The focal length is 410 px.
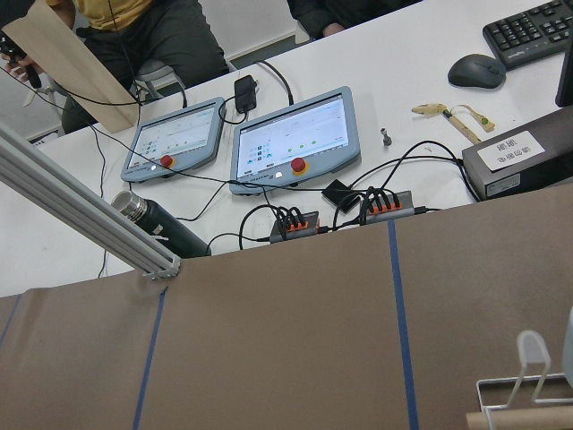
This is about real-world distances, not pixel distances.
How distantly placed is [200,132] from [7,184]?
0.592 m

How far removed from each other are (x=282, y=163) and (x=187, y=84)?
634mm

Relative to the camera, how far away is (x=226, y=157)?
3.340 feet

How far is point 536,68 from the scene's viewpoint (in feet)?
2.559

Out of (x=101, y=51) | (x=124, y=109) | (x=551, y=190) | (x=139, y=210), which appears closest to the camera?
(x=551, y=190)

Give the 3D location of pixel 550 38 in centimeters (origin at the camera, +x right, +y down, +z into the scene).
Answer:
(49.8, -33.1, 78.0)

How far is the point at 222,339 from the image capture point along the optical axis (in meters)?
0.621

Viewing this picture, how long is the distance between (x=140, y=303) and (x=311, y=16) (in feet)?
3.490

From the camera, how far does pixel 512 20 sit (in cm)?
84.4

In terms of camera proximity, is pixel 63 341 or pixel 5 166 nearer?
pixel 5 166

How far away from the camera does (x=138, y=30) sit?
4.696 ft

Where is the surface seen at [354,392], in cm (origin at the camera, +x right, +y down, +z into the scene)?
(8.2, 21.8, 50.4)

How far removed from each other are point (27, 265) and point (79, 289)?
430 millimetres

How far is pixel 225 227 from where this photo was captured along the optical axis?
0.893 m

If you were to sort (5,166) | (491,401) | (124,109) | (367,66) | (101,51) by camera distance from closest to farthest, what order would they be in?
(491,401)
(5,166)
(367,66)
(124,109)
(101,51)

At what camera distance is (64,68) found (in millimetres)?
1137

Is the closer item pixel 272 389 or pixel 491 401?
pixel 491 401

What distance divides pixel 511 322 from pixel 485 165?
0.260 m

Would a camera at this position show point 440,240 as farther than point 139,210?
No

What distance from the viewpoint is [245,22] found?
2.366 metres

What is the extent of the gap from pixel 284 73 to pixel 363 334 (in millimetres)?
787

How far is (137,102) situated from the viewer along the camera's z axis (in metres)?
1.282

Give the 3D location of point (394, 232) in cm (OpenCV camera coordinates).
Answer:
(15.4, 2.7, 59.8)
